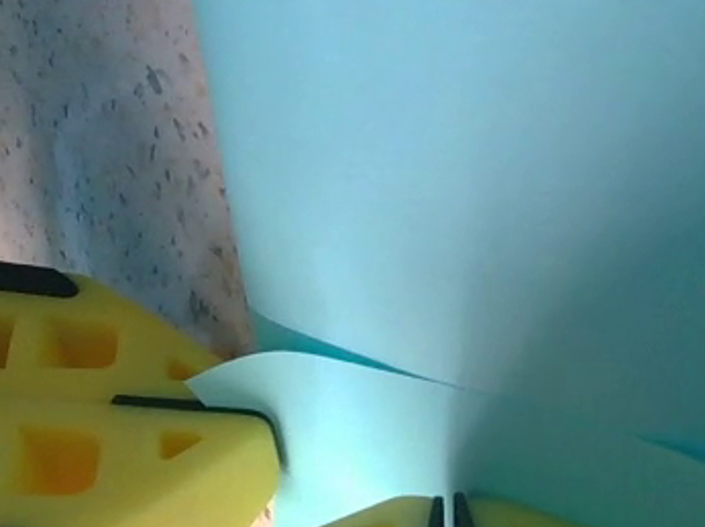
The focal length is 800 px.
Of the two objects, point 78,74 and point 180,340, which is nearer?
point 180,340

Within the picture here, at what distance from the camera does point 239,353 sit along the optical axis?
0.420ft

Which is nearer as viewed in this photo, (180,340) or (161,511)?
(161,511)

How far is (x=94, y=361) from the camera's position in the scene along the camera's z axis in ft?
0.40

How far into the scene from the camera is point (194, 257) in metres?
0.13

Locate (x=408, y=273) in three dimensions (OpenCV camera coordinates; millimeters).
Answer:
(6, 1, 89)

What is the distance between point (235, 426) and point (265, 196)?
0.03m

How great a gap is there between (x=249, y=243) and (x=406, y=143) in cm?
3.8

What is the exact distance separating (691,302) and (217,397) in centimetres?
7.0

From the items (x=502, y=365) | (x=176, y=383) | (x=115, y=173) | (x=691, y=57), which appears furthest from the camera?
(x=115, y=173)

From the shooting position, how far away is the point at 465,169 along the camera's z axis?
0.257ft

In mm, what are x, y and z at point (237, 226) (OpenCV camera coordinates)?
(-16, -5, 117)

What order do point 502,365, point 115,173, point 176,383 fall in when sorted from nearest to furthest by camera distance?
point 502,365 → point 176,383 → point 115,173

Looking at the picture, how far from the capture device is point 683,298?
0.209 feet

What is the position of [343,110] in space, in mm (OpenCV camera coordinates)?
(-1, -17, 90)

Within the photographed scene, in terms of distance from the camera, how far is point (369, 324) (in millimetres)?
97

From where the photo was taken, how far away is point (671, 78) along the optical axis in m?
0.06

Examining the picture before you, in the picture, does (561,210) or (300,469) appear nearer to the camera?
(561,210)

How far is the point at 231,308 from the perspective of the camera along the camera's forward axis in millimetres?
126

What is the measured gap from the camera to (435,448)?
0.307ft

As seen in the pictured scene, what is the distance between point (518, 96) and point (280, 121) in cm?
3.8
